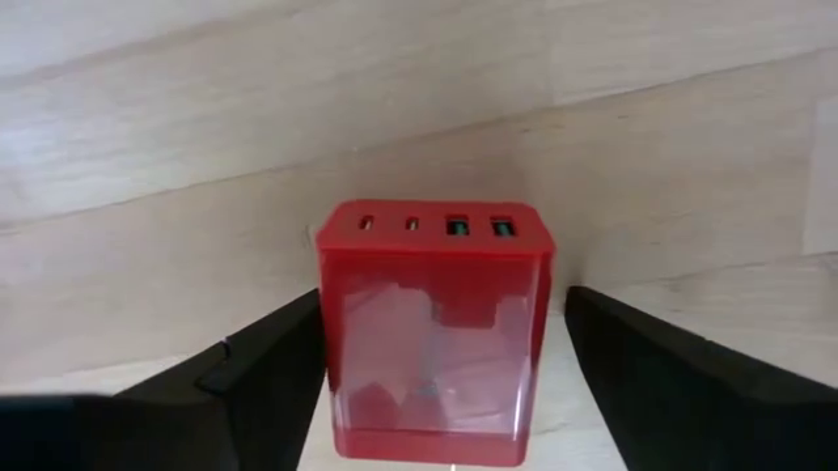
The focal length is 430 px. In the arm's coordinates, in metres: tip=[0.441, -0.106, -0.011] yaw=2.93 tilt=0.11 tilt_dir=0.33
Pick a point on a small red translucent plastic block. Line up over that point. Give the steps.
Small red translucent plastic block: at (435, 332)
Going straight down, the gripper lands at: (457, 304)
Offset right in the image ≈ -0.005 m
Offset up in the image ≈ 0.010 m (measured in the arm's xy plane; from this camera angle, the point appears below the landing spot)
Image right, in the arm's axes = (cos(yaw), sin(yaw)) = (cos(2.93), sin(2.93)) = (-0.978, 0.210)
Image up, in the arm's axes = (-sin(yaw), cos(yaw)) = (-0.210, -0.978)
Move = offset right × image right + offset up × image up = -0.005 × (-0.978, 0.210) + 0.010 × (-0.210, -0.978) = (0.003, -0.011) m
New position = tip + move = (0.441, -0.106) + (0.003, -0.011) = (0.444, -0.117) m
Length of the move = √(0.003² + (-0.011)²) = 0.011 m
Lined up already (within 0.02 m)? 0.011 < 0.02, so yes
